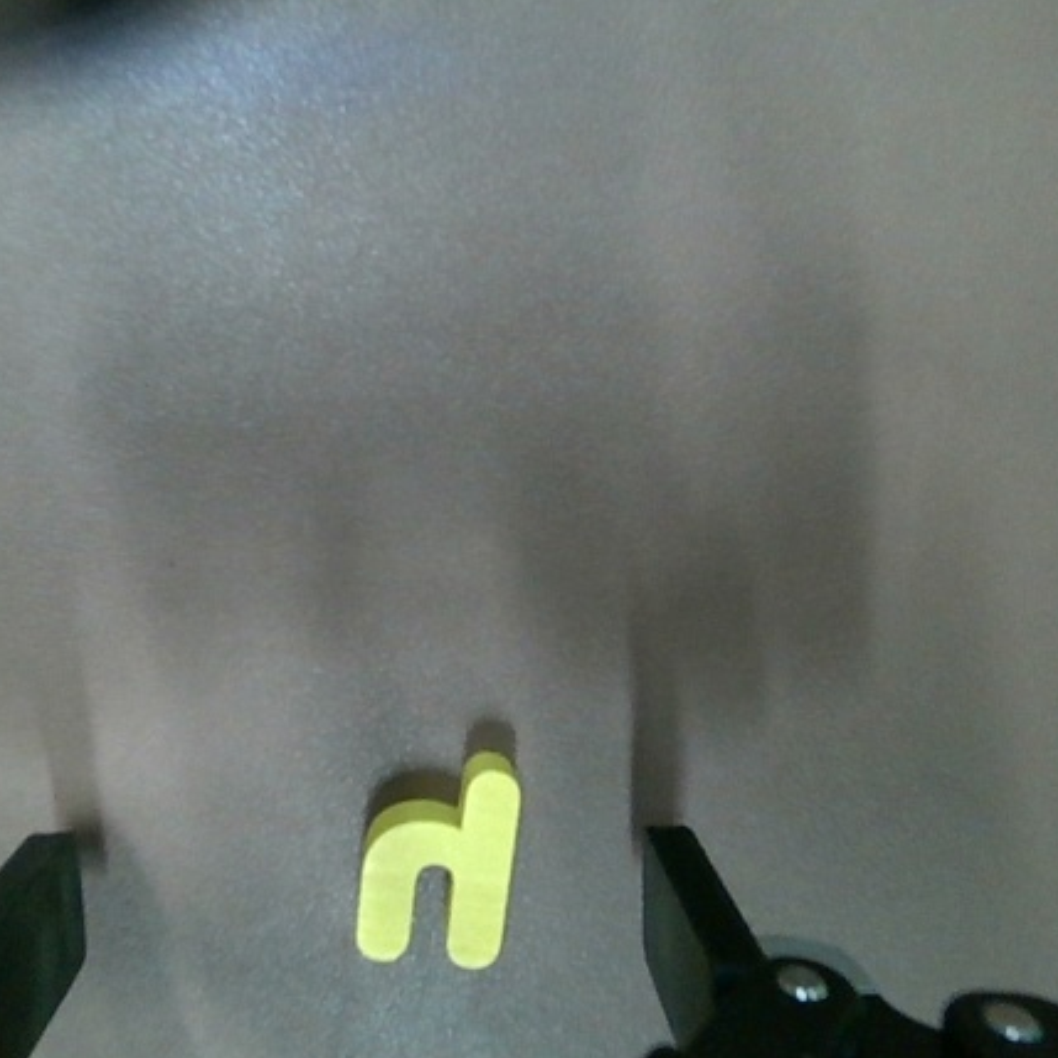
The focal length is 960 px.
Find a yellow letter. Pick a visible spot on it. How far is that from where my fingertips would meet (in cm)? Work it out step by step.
Where the fingertips would meet: pixel (363, 841), depth ≈ 16.4 cm
Yellow letter: pixel (418, 834), depth ≈ 14.7 cm
Forward = object depth - fingertip depth = 14.7 - 16.4 = -1.7 cm
Right of the fingertips ≈ 0.9 cm
Down from the fingertips ≈ -0.7 cm
Distance = sqrt(forward^2 + right^2 + down^2) = sqrt((-1.7)^2 + 0.9^2 + (-0.7)^2) = 2.0 cm
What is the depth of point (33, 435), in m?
0.14
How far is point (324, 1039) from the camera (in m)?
0.16
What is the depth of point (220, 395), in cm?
14.2
